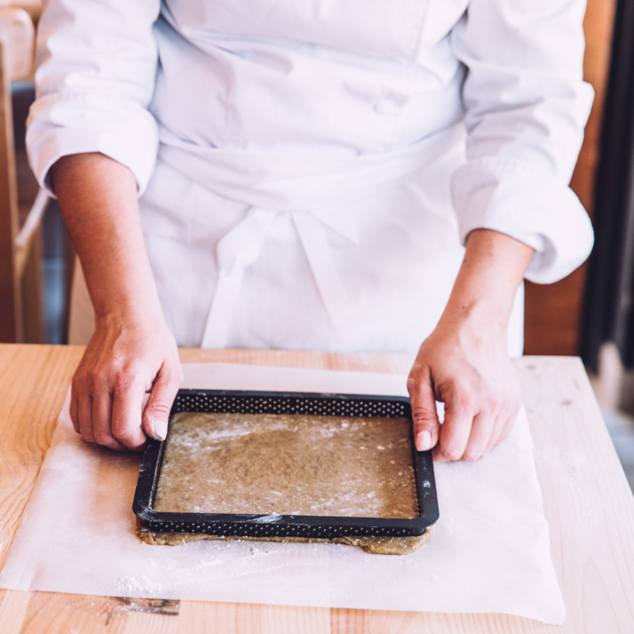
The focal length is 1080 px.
**Which is closer: the white apron, the raw dough at <364, 543>?**
the raw dough

**How much farther away does the spot at <495, 66> sit than the spot at <620, 514>? Round it.**
6 in

**How far away does the black rectangular baking pan sit from the point where this was shot? Round it.**
30 in

**Depth reading at the spot at <195, 277>? Round it.**
42 in

**What distance is the spot at <259, 439> from the camera at? Round it.**
34 in

